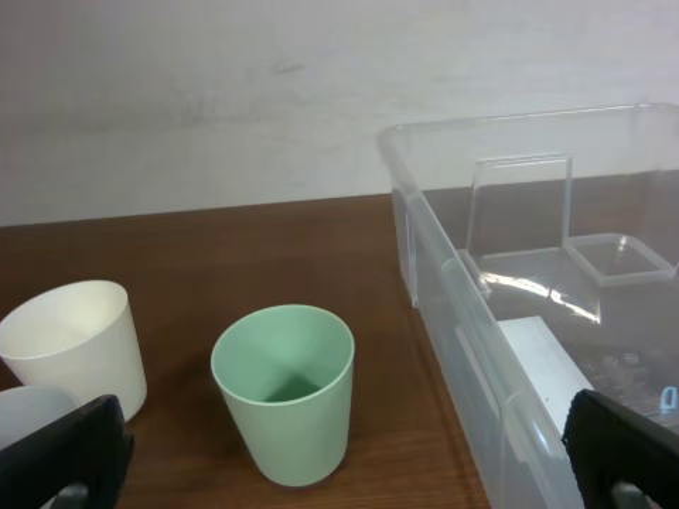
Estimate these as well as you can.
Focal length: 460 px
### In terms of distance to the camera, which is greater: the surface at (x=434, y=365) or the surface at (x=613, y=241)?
the surface at (x=613, y=241)

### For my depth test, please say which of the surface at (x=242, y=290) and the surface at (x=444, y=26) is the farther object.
the surface at (x=444, y=26)

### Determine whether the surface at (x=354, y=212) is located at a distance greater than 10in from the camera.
yep

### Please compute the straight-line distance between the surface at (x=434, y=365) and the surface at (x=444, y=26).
16in

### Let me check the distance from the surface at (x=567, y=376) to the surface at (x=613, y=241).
9in

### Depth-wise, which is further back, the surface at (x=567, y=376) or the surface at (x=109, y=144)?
the surface at (x=109, y=144)

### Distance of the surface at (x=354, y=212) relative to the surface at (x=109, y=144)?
13in

